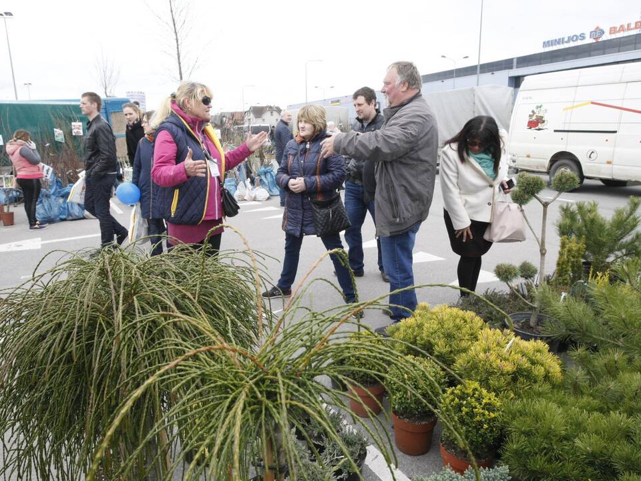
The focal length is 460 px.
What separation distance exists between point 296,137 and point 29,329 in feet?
10.9

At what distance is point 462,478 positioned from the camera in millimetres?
1723

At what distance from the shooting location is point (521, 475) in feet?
5.32

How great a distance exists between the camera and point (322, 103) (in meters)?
52.2

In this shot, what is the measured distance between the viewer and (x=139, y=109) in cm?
625

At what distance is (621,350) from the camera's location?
1.82 metres

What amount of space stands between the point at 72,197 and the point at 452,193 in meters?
5.89

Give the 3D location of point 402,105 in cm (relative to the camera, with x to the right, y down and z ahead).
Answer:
(59, -98, 334)

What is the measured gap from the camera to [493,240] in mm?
3470

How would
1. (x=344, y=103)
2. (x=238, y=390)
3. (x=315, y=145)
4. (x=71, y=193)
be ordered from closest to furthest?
(x=238, y=390)
(x=315, y=145)
(x=71, y=193)
(x=344, y=103)

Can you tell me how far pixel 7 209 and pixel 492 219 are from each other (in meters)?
9.41

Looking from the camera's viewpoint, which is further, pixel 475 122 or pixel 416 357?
pixel 475 122

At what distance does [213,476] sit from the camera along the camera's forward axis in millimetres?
814

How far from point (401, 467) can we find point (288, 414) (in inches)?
64.0

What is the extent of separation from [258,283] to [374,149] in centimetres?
196

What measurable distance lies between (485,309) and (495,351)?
1288mm

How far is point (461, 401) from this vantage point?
1971 mm

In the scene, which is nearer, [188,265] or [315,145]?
[188,265]

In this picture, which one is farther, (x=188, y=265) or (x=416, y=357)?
(x=416, y=357)

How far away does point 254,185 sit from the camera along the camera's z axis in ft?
40.1

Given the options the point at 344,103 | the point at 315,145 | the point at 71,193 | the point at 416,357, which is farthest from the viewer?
the point at 344,103

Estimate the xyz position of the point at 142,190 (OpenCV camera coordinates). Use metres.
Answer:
(-1.97, -0.56, 5.12)

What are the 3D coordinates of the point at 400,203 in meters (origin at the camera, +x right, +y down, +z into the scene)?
(0.58, -0.27, 3.32)
